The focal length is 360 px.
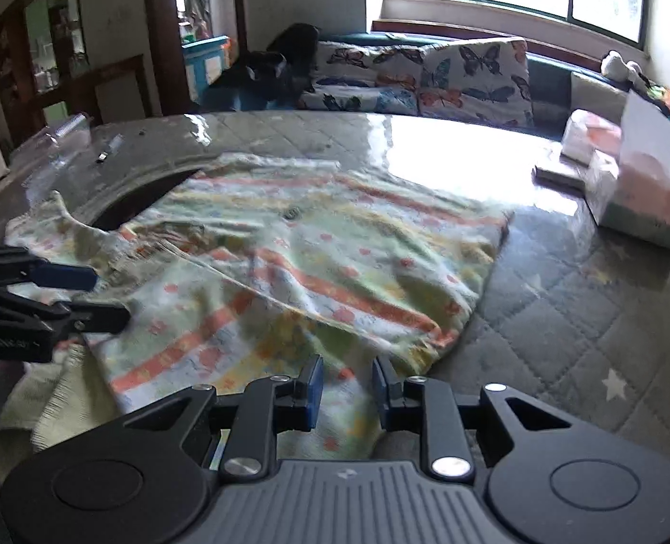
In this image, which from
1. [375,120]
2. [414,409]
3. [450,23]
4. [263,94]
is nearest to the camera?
[414,409]

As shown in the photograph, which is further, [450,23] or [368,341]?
[450,23]

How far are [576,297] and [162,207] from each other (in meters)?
0.388

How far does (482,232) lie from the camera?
0.852ft

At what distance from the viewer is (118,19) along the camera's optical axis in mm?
1870

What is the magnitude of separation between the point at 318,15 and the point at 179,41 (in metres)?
1.270

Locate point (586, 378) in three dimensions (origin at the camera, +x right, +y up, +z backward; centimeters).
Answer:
(15.0, -6.4, -16.6)

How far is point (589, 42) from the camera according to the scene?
1640 mm

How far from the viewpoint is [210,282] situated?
0.224 m

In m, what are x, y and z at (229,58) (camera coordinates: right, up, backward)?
(-1.196, 2.397, -3.331)

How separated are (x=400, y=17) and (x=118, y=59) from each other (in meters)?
2.223

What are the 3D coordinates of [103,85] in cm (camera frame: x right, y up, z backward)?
(-195.5, 157.0, -220.0)

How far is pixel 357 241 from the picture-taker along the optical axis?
0.267 meters

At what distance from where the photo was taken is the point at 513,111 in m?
1.484

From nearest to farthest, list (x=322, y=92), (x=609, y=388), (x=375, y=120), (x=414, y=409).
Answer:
(x=414, y=409), (x=609, y=388), (x=375, y=120), (x=322, y=92)

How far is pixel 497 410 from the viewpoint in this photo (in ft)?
0.240

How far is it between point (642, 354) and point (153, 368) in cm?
31.4

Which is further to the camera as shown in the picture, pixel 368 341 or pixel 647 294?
pixel 647 294

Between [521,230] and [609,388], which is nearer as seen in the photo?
[609,388]

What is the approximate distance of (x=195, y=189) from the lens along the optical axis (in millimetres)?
362

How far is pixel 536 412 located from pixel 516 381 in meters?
0.115

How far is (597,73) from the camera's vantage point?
4.529ft

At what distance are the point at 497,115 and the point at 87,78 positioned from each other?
8.915 ft
